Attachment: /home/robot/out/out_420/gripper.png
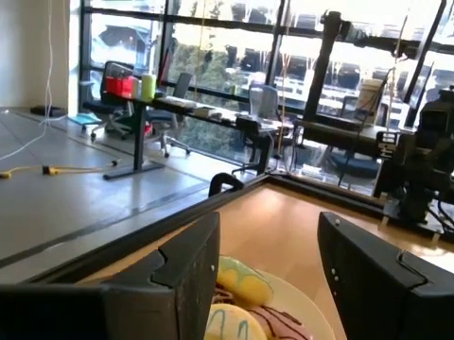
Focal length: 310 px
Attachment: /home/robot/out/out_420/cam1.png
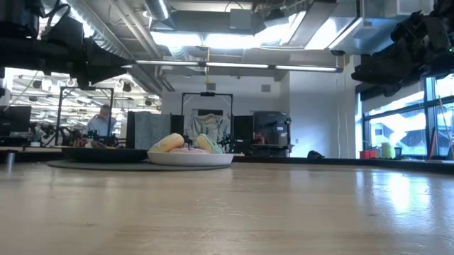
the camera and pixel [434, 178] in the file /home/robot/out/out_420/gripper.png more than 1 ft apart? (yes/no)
Yes.
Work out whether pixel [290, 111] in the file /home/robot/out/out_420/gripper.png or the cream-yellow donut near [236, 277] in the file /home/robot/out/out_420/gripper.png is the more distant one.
Pixel [290, 111] in the file /home/robot/out/out_420/gripper.png.
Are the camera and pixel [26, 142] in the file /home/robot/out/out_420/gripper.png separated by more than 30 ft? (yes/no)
No.
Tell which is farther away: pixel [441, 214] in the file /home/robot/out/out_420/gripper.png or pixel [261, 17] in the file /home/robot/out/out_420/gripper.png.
Pixel [261, 17] in the file /home/robot/out/out_420/gripper.png.
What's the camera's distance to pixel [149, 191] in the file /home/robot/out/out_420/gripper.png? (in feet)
About 9.4 ft.
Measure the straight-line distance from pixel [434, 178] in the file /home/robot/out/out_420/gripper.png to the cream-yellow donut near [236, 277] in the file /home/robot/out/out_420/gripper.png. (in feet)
About 1.8 ft.
